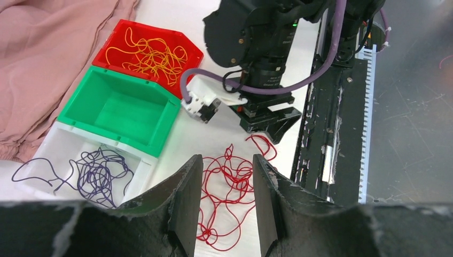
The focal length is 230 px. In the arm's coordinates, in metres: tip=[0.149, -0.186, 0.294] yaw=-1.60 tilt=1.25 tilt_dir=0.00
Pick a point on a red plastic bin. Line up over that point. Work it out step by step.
Red plastic bin: pixel (143, 31)
Where the gripper would land: (240, 197)
Gap right in the picture ~ -0.190 m
Gap up in the picture ~ 0.324 m
Picture right, in the arm's axes = (cos(yaw), sin(yaw)) = (cos(-1.60), sin(-1.60)) = (-0.029, -1.000)
Picture up, in the arm's axes = (-sin(yaw), cos(yaw)) = (1.000, -0.029)
Move = gap right * picture right + gap up * picture up = -0.190 * (-0.029, -1.000) + 0.324 * (1.000, -0.029) = (0.330, 0.181) m
Target = tip + move = (0.149, -0.186) + (0.330, 0.181) = (0.479, -0.005) m
Distance to move = sqrt(0.330**2 + 0.181**2) = 0.376 m
Lined up before the move (within 0.02 m)? 0.376 >= 0.02, so no
